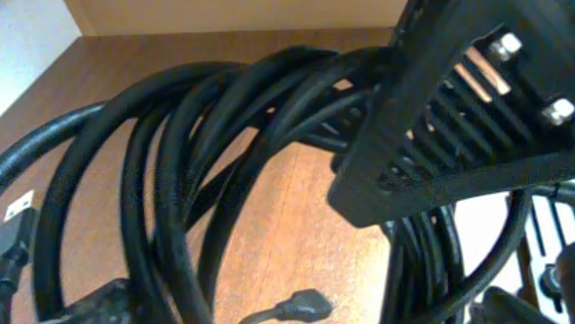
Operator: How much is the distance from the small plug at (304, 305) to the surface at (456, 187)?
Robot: 335 mm
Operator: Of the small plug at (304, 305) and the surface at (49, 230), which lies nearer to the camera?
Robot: the surface at (49, 230)
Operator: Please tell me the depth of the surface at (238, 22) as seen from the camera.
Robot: 819 mm
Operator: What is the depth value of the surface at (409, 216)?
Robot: 130 mm
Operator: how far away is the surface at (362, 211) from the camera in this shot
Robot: 128 mm
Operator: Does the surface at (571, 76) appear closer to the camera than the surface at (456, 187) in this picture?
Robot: yes
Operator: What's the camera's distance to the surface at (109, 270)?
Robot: 492 mm
